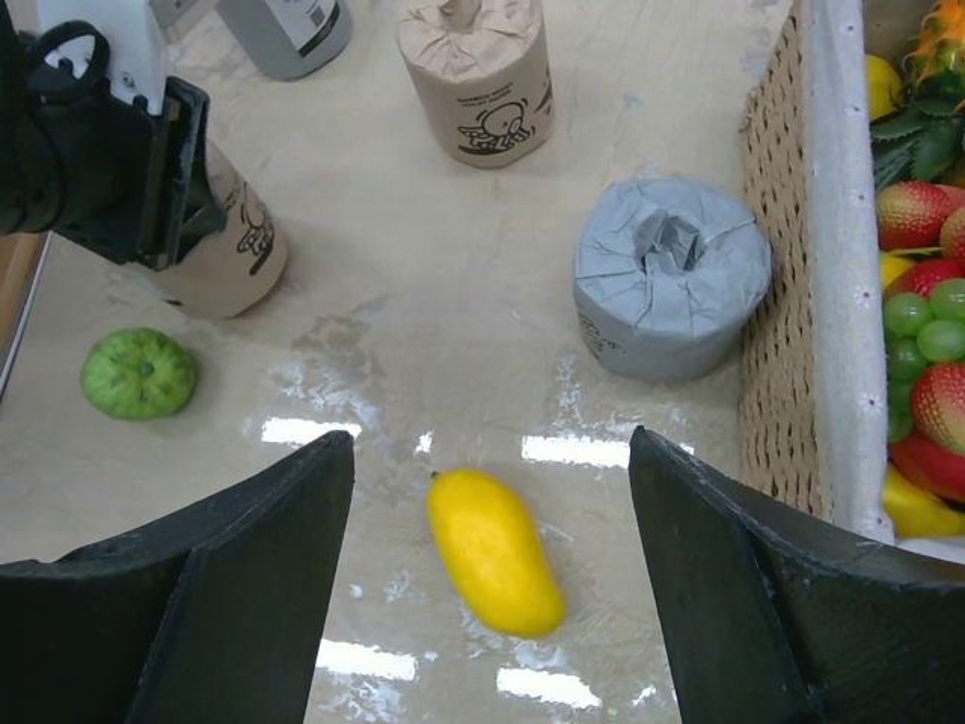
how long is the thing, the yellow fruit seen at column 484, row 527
111 mm

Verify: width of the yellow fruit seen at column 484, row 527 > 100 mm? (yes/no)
No

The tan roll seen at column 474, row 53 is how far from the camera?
401 mm

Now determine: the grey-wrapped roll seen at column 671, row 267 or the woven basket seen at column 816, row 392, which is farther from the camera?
The grey-wrapped roll

